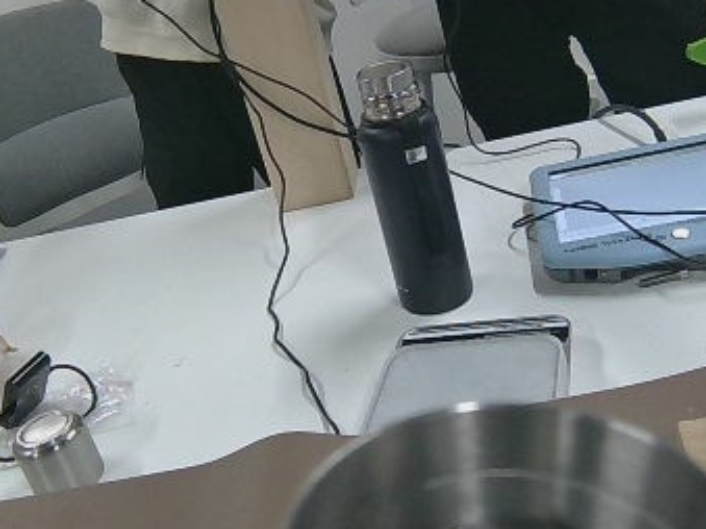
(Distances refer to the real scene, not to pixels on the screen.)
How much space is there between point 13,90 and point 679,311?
1782mm

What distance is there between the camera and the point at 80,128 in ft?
7.450

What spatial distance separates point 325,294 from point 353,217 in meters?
0.169

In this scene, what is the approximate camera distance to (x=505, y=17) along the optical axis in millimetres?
1486

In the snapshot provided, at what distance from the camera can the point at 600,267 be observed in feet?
2.743

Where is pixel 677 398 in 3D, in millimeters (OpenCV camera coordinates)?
(181, 75, 532)

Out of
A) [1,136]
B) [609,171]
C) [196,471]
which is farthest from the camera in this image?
[1,136]

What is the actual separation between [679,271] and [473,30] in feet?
2.574

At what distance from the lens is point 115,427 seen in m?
0.852

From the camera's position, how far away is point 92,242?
1244mm

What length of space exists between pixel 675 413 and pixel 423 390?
24.0 cm

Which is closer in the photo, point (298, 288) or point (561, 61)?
point (298, 288)

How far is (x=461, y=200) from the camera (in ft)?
3.561

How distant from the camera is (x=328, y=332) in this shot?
2.967 ft

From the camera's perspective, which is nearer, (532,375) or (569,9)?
(532,375)

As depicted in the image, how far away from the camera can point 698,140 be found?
3.256 feet

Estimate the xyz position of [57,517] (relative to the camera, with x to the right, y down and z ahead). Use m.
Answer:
(-0.175, 0.150, 0.589)

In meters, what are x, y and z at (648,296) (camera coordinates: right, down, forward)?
(0.255, 0.028, 0.823)

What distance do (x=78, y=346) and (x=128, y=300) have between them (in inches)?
3.36

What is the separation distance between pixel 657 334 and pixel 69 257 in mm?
747

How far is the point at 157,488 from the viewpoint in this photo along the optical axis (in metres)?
0.587

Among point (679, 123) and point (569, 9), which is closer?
point (679, 123)

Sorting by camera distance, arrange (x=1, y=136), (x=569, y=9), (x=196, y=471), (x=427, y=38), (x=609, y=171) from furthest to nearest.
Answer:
(x=1, y=136), (x=427, y=38), (x=569, y=9), (x=609, y=171), (x=196, y=471)
